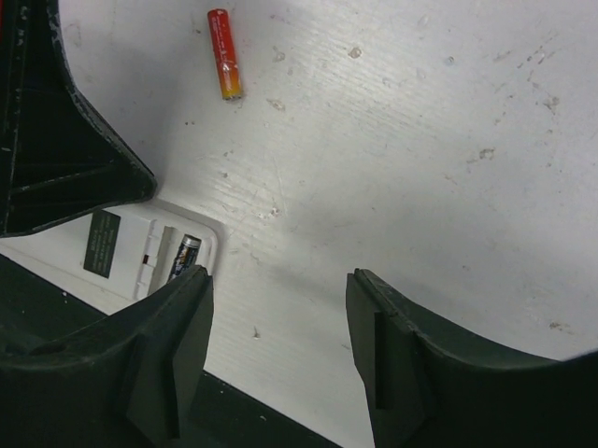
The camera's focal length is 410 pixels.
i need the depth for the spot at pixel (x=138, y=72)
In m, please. 0.215 metres.
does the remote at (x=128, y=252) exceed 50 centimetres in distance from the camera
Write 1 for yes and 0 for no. 0
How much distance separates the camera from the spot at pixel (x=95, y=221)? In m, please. 0.215 metres.
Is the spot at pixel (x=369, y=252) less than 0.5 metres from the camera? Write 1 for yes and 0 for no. 1
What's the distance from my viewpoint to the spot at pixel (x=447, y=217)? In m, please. 0.199 metres.
